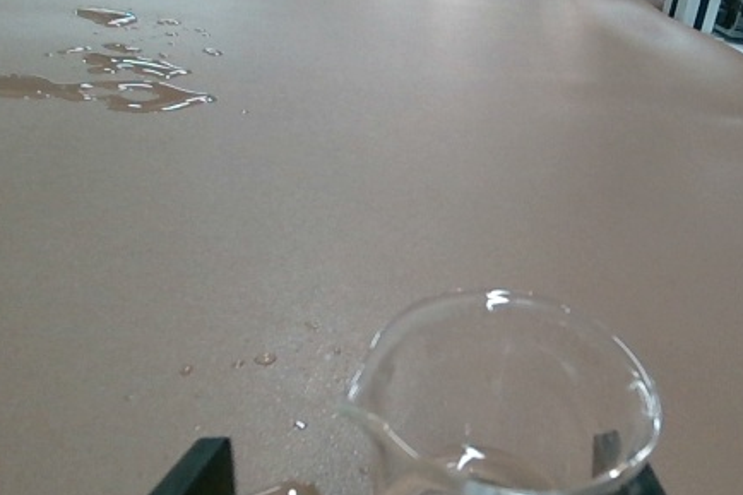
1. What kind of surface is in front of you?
A smooth, brownish-grey tabletop
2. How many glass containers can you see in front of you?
One
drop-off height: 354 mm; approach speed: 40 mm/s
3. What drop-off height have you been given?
354 mm
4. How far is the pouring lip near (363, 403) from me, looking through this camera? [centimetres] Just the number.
17.9
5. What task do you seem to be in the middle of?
I seem to be handling a clear beaker, perhaps to pour liquid.
